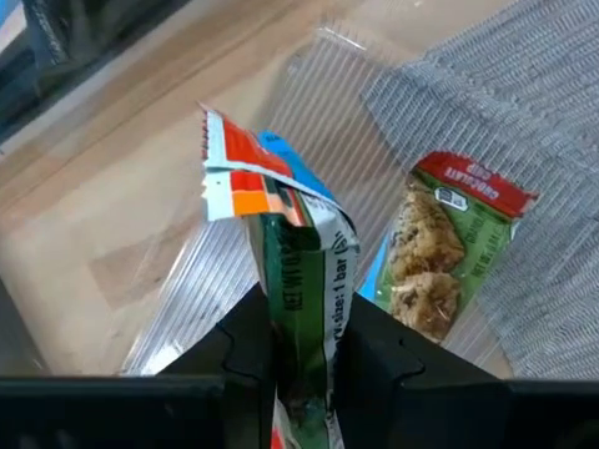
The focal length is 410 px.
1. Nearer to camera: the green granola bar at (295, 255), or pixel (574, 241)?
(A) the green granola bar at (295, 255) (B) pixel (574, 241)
A
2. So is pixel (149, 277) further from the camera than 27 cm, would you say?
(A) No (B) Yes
A
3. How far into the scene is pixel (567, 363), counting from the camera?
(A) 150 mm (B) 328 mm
A
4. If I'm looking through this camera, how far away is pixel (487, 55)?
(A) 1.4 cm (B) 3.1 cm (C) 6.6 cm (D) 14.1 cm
D
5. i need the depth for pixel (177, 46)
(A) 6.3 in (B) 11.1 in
A
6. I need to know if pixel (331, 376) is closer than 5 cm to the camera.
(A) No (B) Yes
A
